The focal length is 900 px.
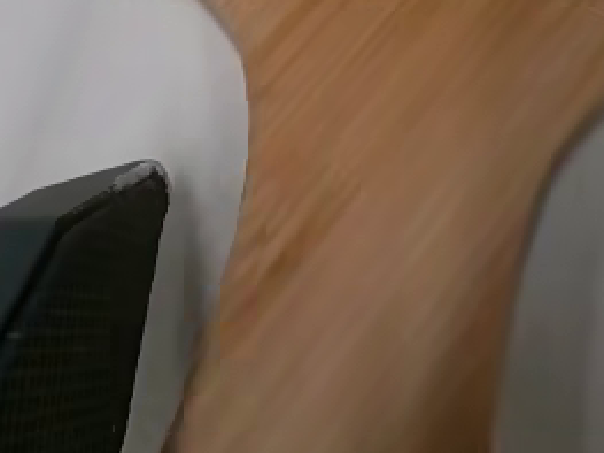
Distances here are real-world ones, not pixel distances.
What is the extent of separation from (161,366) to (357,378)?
0.021m

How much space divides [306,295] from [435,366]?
0.050ft

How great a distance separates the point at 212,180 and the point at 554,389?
4.6cm

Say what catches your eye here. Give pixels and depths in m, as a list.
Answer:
- wooden peel (359, 240): 0.096 m

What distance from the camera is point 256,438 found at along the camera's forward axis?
95 millimetres

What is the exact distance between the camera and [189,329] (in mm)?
102

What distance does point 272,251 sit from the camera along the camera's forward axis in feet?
0.324

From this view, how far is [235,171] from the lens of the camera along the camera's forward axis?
0.111 meters

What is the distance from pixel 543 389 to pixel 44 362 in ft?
0.172

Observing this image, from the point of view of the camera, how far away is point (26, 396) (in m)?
0.070

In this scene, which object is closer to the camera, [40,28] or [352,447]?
[352,447]

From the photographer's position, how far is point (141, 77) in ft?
0.385

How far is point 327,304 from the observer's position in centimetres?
9.7

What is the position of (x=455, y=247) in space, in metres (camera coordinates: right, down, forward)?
(0.016, 0.002, 0.096)

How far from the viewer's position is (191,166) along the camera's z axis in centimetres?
11.2

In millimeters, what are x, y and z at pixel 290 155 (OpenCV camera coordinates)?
(-1, -8, 98)
